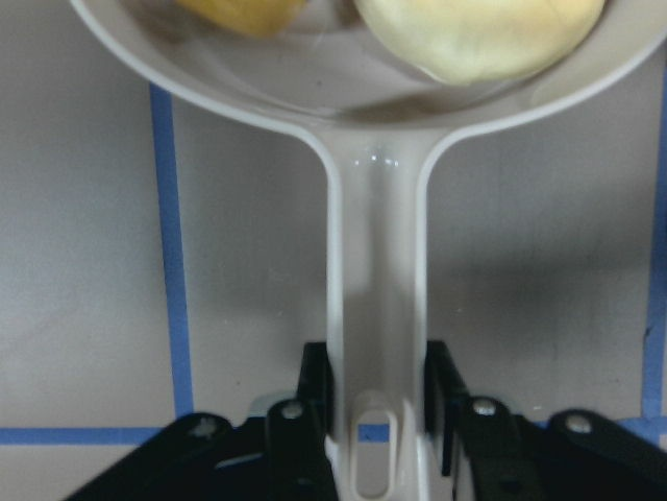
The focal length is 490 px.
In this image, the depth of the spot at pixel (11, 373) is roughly 9.9 in.
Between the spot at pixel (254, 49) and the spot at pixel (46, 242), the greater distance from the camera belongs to the spot at pixel (46, 242).
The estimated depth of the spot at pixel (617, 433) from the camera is 3.9 in.
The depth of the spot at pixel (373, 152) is 6.0 in.
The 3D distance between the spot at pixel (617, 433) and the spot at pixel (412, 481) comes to 2.6 in.
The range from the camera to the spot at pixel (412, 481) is 5.7 in.
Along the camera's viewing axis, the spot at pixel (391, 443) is 5.9 in out.
